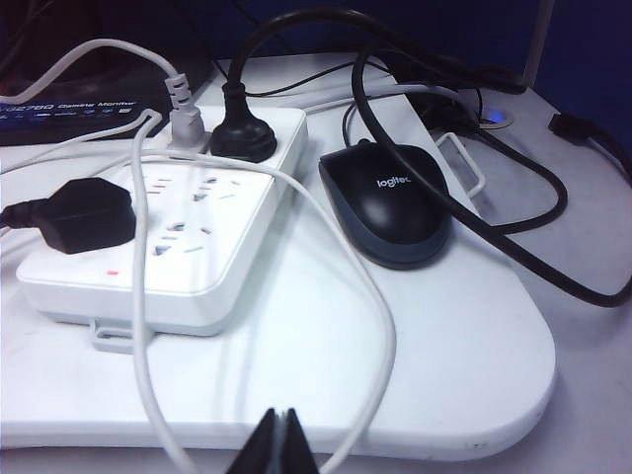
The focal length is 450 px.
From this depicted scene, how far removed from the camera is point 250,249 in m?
0.20

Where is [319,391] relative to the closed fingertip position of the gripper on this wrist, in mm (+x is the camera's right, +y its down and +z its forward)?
(8, 19, 67)

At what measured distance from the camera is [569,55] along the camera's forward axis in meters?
0.47

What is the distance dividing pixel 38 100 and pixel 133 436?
1.116ft

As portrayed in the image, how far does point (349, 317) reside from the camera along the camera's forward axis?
7.50 inches

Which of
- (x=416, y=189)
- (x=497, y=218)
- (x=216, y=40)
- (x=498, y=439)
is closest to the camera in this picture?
(x=498, y=439)

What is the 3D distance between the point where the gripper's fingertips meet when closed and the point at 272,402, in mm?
68

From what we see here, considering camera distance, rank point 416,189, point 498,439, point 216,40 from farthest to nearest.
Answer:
point 216,40
point 416,189
point 498,439

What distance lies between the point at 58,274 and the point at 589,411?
0.24m

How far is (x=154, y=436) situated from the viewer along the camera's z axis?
15.6cm

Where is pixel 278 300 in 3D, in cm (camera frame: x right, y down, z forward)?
(-1.9, 2.9, 19.9)

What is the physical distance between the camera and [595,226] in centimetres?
33.8

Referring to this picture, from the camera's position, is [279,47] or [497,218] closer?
[497,218]

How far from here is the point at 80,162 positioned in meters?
0.31

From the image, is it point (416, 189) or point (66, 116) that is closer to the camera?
point (416, 189)

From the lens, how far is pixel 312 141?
1.068ft

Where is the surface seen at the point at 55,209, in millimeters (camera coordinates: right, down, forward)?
(-105, -10, 178)

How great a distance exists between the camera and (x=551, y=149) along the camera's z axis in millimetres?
434

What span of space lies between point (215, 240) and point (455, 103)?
343mm

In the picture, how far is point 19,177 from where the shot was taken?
298 mm

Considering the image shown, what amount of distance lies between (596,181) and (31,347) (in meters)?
0.42

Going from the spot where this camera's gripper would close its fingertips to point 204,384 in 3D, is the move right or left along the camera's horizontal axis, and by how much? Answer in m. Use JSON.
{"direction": "left", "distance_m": 0.034}

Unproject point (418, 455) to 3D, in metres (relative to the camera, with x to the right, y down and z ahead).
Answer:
(0.032, 0.074, 0.151)

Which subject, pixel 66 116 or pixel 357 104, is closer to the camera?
pixel 357 104

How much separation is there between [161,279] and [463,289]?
0.13 m

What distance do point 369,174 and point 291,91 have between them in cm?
21.8

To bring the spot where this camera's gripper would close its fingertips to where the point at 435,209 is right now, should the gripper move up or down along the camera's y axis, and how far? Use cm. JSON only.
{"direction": "up", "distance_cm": 4.9}
